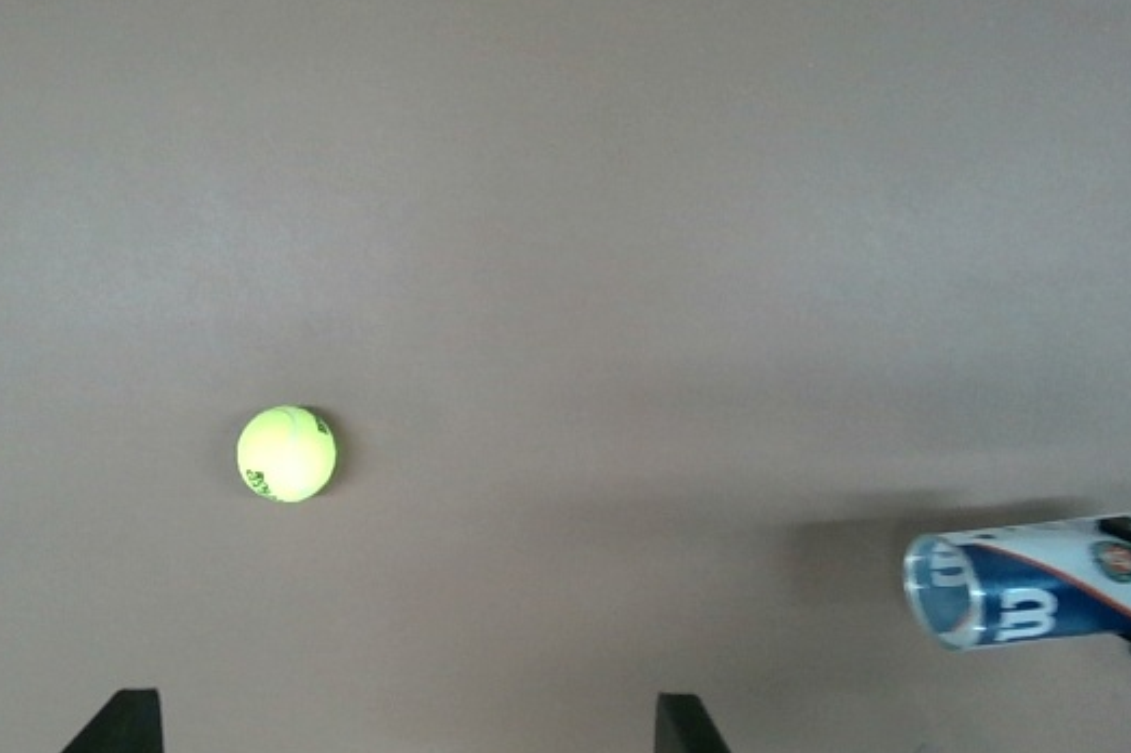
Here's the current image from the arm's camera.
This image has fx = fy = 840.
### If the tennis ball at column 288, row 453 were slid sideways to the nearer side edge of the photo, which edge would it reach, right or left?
Left

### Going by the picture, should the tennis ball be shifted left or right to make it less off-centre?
Right

